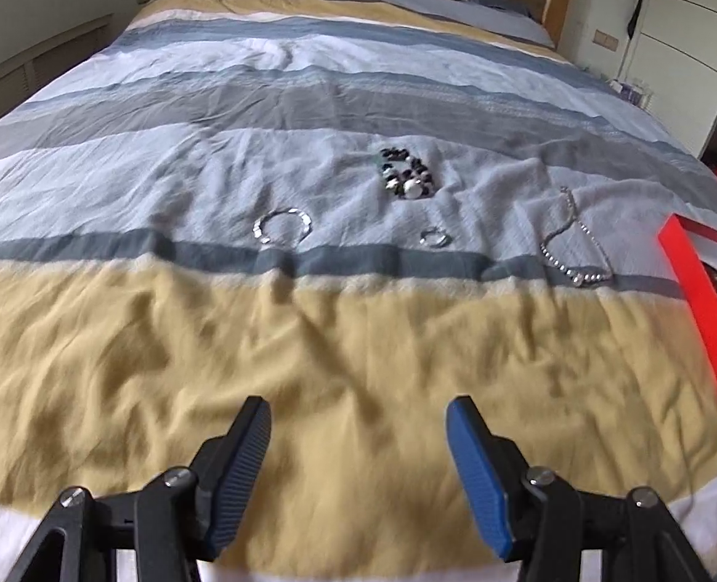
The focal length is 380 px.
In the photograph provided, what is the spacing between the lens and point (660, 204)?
0.37m

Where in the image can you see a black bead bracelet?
(406,177)

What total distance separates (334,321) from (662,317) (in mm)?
278

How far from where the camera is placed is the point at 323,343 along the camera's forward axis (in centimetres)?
20.2

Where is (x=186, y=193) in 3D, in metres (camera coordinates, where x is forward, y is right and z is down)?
(0.278, -0.139, -0.080)

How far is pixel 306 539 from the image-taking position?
0.435ft

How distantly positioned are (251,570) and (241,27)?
3.841 feet

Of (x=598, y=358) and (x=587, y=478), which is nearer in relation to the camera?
(x=587, y=478)

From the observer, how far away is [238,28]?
84.0cm

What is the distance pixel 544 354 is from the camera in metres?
0.21

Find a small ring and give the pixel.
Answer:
(436,239)

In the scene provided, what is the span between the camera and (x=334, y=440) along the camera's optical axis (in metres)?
0.16

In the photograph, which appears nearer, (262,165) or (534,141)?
(262,165)

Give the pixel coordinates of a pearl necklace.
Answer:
(575, 247)

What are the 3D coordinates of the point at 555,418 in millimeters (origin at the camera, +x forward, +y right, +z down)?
(175, 105, 67)

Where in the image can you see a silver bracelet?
[283, 226]

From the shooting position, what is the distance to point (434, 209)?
0.29m

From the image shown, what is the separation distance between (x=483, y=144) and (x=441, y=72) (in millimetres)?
314

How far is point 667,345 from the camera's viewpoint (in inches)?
8.95

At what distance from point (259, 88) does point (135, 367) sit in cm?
43.1

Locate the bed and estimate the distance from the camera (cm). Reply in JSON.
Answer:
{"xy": [180, 333], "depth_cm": 18.9}
